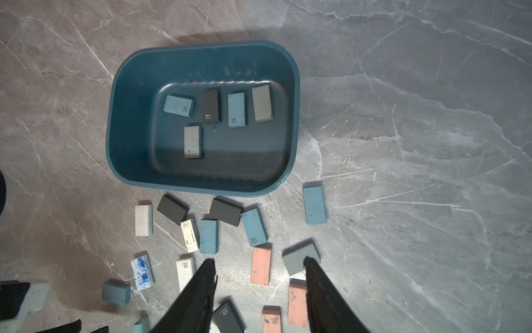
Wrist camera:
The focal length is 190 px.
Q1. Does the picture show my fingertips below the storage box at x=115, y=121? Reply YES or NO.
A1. YES

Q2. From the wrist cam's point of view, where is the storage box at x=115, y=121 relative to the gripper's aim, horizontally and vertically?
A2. 19.5 cm to the left, 2.3 cm up

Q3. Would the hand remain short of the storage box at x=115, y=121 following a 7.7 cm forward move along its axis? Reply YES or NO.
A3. YES

